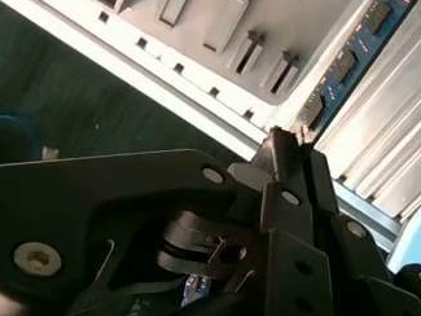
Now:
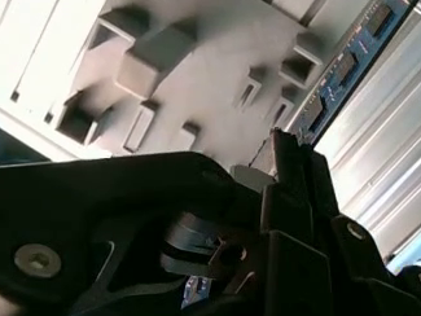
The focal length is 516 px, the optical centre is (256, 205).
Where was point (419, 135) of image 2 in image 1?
out of view
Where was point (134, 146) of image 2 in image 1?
[172, 18]
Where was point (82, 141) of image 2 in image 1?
[109, 8]
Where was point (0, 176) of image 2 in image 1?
on the gripper
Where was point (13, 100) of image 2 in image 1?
out of view
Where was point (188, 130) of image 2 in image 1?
out of view
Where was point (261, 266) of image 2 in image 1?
on the gripper
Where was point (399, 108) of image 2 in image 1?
out of view
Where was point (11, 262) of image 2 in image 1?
on the gripper
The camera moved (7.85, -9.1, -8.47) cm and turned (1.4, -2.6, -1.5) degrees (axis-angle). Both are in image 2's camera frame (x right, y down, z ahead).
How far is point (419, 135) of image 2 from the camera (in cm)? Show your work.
Match in image 1: out of view, so can't triangulate
Estimated depth ≈ 51.5 cm
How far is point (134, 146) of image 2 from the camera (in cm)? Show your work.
Match in image 1: (172, 18)
Lens distortion: small
Without the rotation = (172, 18) rotated by (-1.4, 2.6, 1.5) degrees = (201, 31)
Disparity in y = 31 - 146 = -115 px
Pixels from centre = 31 - 205 = -174 px
Depth = (focal length × move down - pixels from centre × move ahead) / disparity = (516 × (-9.1) - (-174) × (-8.47)) / (-115) = (-4695.6 - 1473.78) / (-115) = -6169.38 / (-115) = 53.6 cm
